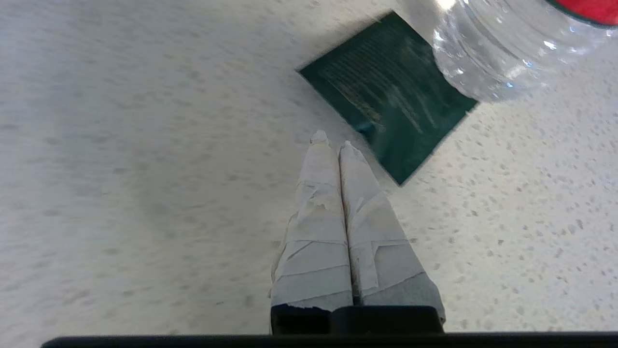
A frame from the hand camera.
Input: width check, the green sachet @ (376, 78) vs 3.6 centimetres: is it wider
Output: yes
